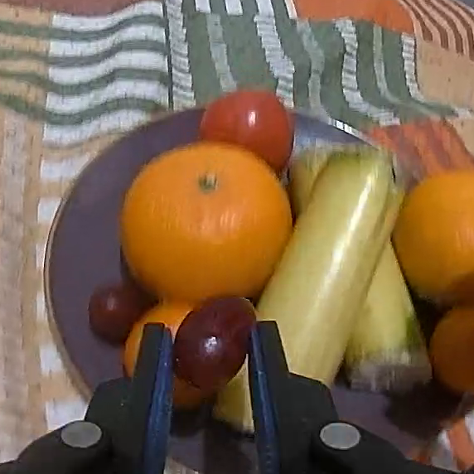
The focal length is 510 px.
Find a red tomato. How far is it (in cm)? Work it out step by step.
Location: (247, 123)
Opposite edges: (210, 103), (293, 143)
Size in the image = √((293 - 210)² + (143 - 103)²) = 92 px
Actual size ≈ 4.1 cm
Depth = focal length · actual size / size in the image = 510 · 4.1 / 92 = 22.7 cm
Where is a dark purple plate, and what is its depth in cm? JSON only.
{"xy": [81, 247], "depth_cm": 20.3}
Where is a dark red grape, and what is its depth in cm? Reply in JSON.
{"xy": [214, 334], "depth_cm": 12.4}
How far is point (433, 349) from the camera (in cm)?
17.9
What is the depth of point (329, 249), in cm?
16.7
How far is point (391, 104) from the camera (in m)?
0.339
